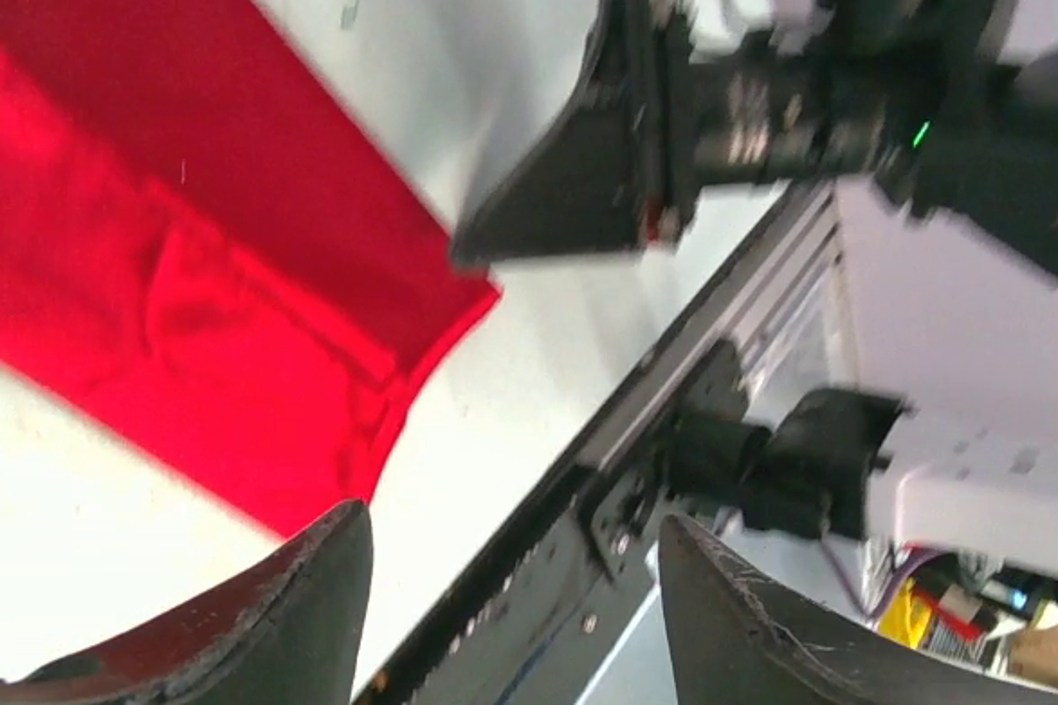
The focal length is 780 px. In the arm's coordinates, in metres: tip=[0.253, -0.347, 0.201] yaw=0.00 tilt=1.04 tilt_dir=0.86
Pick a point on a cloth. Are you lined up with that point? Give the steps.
Cloth: at (134, 253)
Going straight down, the gripper lands at: (125, 428)
Offset right in the picture ~ 0.007 m
Offset up in the picture ~ 0.061 m
Picture right, in the arm's axes = (cos(yaw), sin(yaw)) = (cos(0.00), sin(0.00)) = (1.000, 0.000)
Picture up, in the arm's axes = (-sin(yaw), cos(yaw)) = (0.000, 1.000)
Move = offset right * picture right + offset up * picture up = 0.007 * (1.000, 0.000) + 0.061 * (0.000, 1.000) = (0.007, 0.061) m
Target = tip + move = (0.253, -0.347) + (0.007, 0.061) = (0.260, -0.286) m
Distance to move = sqrt(0.007**2 + 0.061**2) = 0.061 m
Lined up (within 0.02 m)? 0.061 >= 0.02, so no
